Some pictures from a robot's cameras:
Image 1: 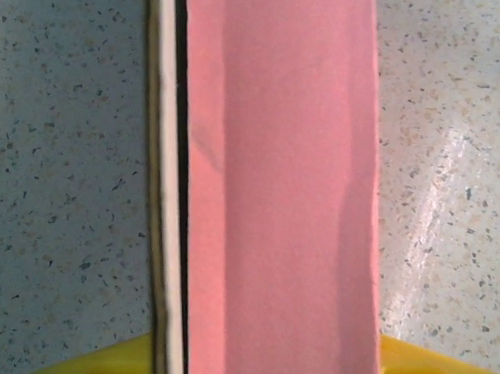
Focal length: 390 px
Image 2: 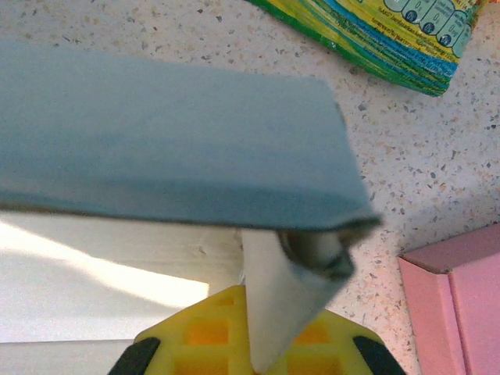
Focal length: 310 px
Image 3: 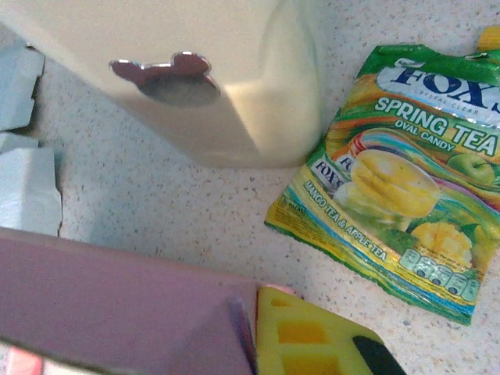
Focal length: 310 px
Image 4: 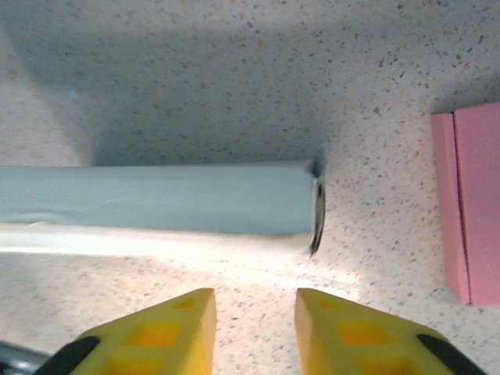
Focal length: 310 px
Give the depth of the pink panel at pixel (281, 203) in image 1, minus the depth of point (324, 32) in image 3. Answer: -8.3 in
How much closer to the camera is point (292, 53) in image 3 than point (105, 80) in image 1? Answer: 2.4 in
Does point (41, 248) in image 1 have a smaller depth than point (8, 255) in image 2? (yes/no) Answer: No
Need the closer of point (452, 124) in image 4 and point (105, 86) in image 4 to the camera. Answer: Point (452, 124) in image 4
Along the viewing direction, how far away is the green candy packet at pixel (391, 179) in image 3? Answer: 7.1 in
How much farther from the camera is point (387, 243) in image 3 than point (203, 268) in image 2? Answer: 2.0 in
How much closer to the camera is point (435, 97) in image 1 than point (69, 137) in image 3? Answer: 5.1 in
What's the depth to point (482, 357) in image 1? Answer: 6.9 in
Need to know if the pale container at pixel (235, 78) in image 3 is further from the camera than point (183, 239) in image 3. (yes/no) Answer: No
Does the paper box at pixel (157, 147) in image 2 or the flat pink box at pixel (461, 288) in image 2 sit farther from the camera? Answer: The flat pink box
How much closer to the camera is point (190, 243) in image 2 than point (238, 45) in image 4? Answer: 4.0 in
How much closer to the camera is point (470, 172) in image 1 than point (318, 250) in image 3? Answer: 1.2 in
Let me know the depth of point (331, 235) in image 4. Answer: 9.5 in
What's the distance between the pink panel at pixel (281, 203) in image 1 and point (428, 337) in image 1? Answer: 6.3 in
